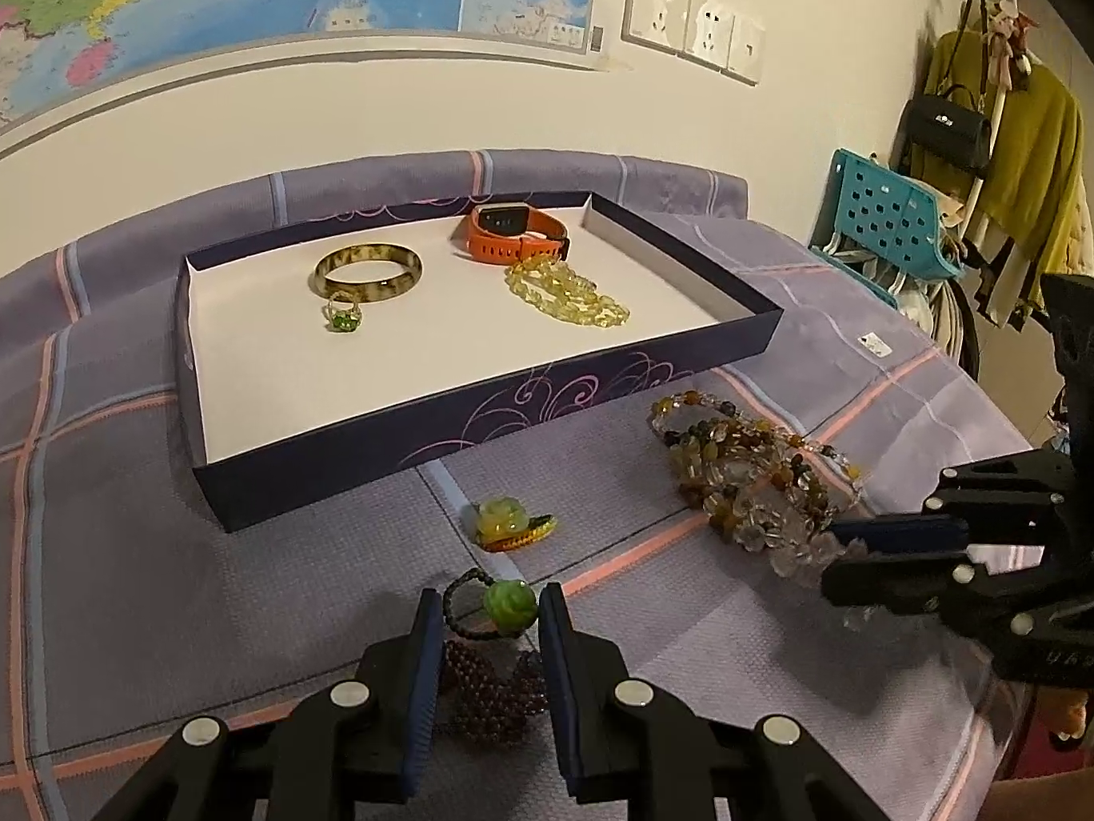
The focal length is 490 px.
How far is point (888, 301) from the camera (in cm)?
60.9
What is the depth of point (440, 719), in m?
0.117
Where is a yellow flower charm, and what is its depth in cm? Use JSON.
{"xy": [505, 525], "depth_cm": 15.2}
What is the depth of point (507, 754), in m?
0.113
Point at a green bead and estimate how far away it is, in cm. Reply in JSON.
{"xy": [509, 605], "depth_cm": 12.5}
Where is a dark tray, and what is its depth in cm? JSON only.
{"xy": [485, 425], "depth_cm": 17.8}
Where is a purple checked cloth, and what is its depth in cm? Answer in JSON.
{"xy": [85, 569], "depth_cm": 12.9}
